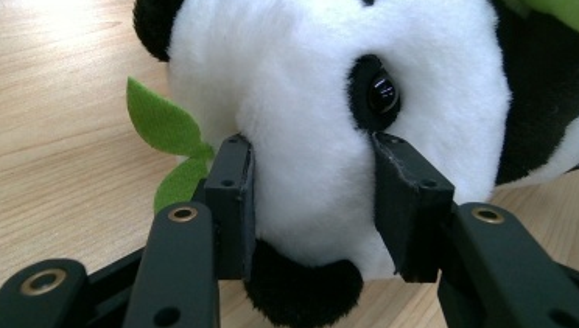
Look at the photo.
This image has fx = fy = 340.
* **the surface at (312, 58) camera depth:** 9.0 cm.
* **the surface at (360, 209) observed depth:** 8.7 cm.
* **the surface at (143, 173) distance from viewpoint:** 15.2 cm.
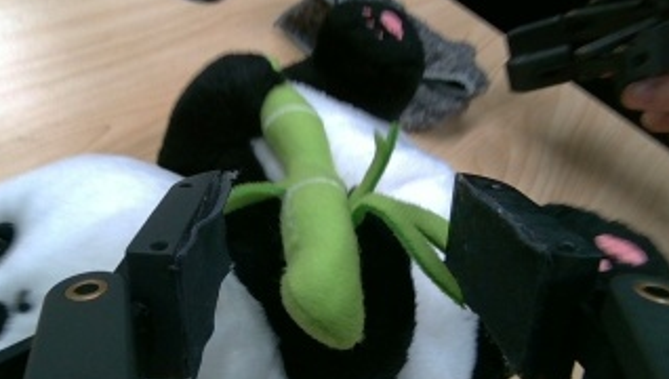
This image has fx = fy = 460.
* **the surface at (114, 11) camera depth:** 32.4 cm.
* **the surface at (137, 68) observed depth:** 29.6 cm.
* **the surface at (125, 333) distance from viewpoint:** 5.5 cm.
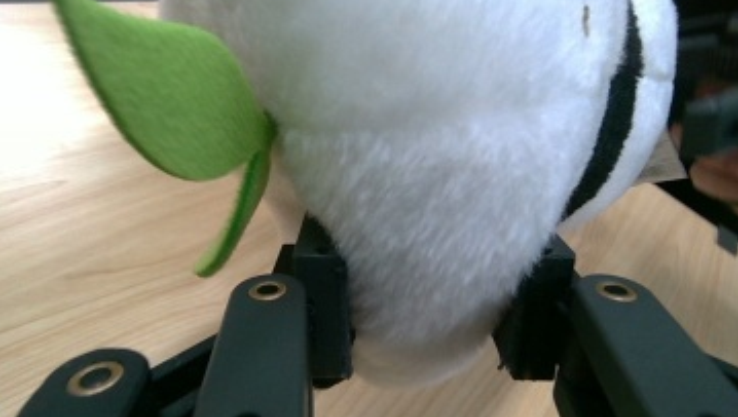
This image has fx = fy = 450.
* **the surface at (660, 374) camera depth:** 5.4 cm.
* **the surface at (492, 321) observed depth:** 8.7 cm.
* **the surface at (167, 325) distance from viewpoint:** 19.7 cm.
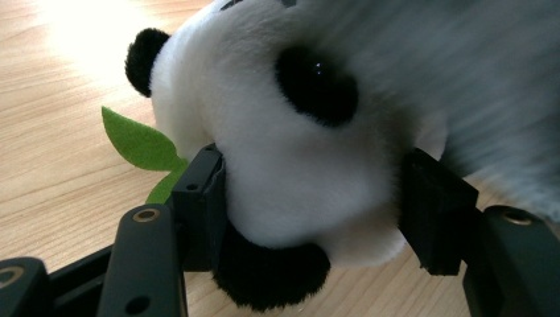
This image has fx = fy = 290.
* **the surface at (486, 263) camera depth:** 6.2 cm.
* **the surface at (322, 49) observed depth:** 9.1 cm.
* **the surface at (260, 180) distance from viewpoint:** 9.7 cm.
